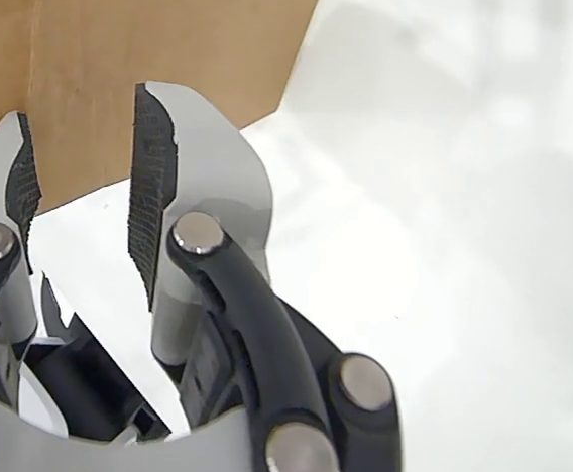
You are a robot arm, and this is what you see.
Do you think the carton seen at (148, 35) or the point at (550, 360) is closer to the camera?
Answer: That would be the carton seen at (148, 35).
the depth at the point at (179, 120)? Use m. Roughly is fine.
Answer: The camera is 0.10 m from the point at (179, 120).
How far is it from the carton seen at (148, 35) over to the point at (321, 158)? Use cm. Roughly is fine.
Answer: About 15 cm.
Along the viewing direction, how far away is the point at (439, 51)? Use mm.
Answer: It's roughly 215 mm from the lens.
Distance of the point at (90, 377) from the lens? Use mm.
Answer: 782 mm.
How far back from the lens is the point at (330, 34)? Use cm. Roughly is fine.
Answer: About 23 cm.
